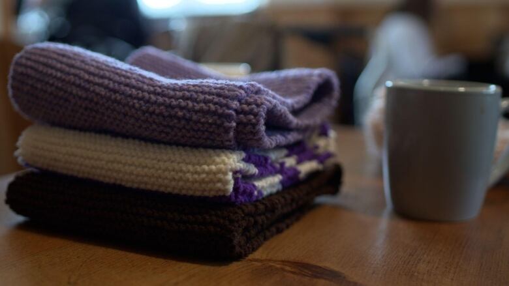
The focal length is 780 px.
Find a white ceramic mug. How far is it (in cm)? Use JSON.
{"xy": [440, 147], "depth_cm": 54.9}
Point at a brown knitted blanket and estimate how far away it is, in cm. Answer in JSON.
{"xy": [166, 212], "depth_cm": 48.6}
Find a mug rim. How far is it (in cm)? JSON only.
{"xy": [444, 85], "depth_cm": 60.7}
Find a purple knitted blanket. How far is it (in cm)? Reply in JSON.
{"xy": [168, 100], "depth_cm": 47.5}
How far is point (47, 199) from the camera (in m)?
0.52
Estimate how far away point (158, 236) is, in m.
0.48
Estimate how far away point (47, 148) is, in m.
0.53
